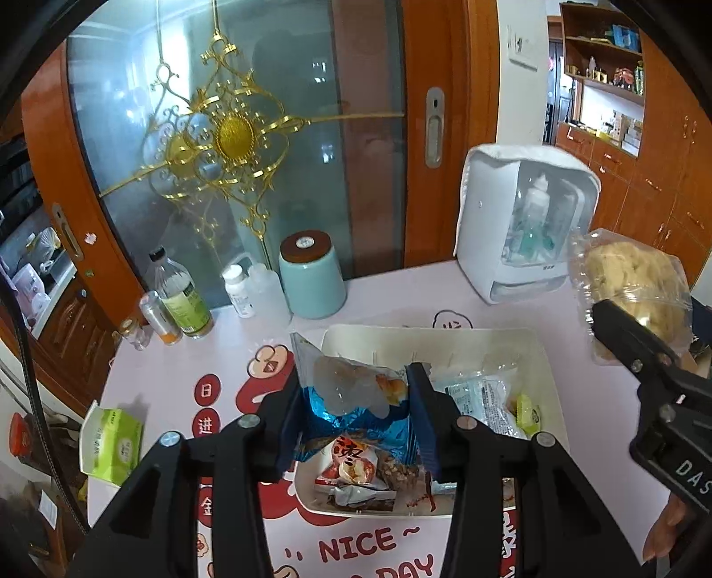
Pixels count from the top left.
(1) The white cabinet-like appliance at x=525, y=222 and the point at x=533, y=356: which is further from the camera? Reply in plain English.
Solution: In this photo, of the white cabinet-like appliance at x=525, y=222 and the point at x=533, y=356, the more distant one is the white cabinet-like appliance at x=525, y=222.
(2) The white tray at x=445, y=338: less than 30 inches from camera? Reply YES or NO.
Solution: YES
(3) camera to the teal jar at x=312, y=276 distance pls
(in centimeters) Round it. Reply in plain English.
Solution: The distance between the lens and the teal jar at x=312, y=276 is 44 centimeters.
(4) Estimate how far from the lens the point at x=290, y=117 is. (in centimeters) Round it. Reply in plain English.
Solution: The point at x=290, y=117 has a depth from the camera of 37 centimeters.
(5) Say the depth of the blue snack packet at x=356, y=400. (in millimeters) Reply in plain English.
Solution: The blue snack packet at x=356, y=400 is at a depth of 91 millimeters.
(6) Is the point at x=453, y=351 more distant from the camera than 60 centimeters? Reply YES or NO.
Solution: NO
